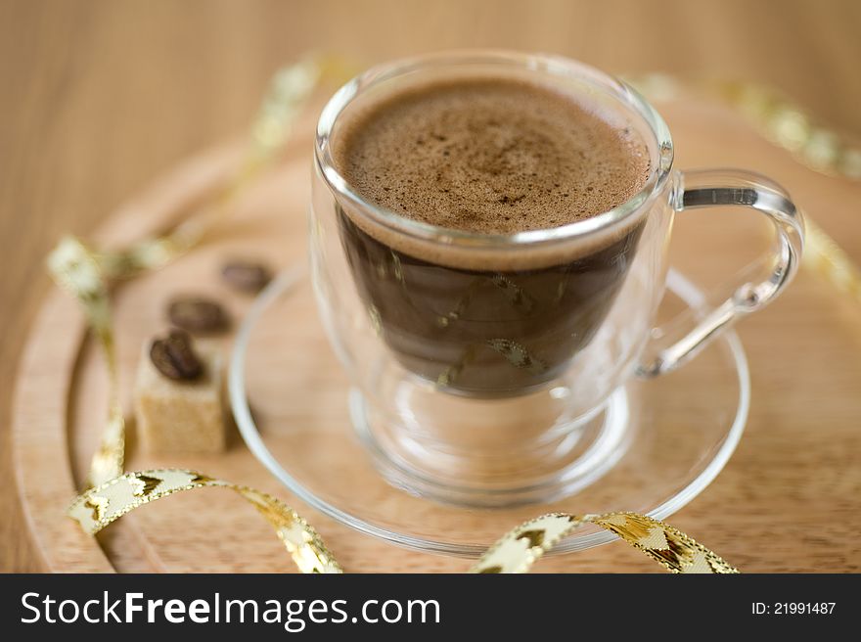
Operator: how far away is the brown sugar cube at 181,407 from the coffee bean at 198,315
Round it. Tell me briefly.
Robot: 4 cm or so.
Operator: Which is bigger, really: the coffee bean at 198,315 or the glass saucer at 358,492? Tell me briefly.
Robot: The glass saucer wins.
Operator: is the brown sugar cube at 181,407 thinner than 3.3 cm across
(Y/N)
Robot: Y
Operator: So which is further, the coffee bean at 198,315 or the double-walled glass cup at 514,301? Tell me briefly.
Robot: That's the coffee bean.
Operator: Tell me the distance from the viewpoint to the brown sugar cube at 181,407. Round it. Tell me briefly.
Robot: Roughly 32 cm from the viewpoint.
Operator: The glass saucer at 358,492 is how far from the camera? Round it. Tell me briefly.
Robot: Roughly 32 cm from the viewpoint.
